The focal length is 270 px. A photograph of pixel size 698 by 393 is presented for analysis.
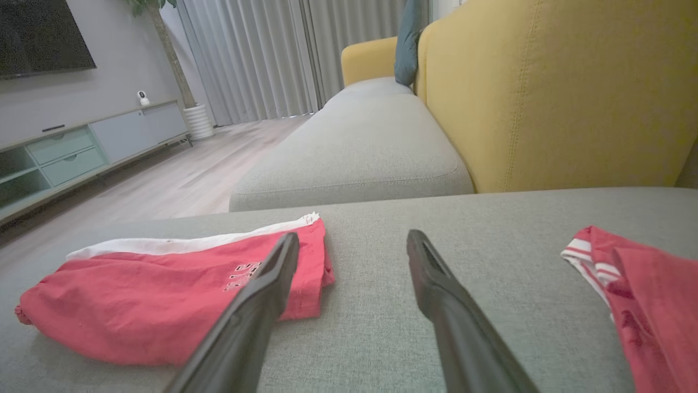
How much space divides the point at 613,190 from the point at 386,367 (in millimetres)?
390

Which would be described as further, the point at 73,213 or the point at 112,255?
the point at 73,213

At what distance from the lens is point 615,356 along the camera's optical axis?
6.06 inches

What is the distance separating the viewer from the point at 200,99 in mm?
3514

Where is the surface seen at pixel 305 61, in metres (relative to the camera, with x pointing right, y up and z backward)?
(-0.553, 1.950, -3.308)

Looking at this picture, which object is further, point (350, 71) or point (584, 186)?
point (350, 71)

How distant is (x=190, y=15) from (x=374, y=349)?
14.687 feet

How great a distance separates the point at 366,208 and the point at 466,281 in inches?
7.19

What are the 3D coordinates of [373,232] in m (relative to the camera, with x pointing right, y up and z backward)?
(0.028, -0.016, -0.306)

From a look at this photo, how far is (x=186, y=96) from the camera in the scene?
3.031 m

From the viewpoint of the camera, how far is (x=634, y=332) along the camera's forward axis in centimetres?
13.7

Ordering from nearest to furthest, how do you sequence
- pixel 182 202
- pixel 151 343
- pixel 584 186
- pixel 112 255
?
pixel 151 343 < pixel 112 255 < pixel 584 186 < pixel 182 202

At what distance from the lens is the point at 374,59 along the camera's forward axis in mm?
2441

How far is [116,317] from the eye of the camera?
19.5 cm

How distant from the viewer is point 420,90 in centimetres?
150.7

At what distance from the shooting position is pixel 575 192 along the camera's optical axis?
34.6 cm

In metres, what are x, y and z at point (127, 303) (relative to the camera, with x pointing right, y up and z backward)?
(-0.171, -0.066, -0.202)

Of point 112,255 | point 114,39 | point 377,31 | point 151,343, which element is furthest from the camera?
point 377,31

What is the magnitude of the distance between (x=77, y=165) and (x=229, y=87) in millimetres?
2307

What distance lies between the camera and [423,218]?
0.320 metres

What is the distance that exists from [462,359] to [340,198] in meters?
0.512

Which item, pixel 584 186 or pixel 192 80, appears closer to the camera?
pixel 584 186

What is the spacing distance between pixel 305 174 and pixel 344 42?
3297mm
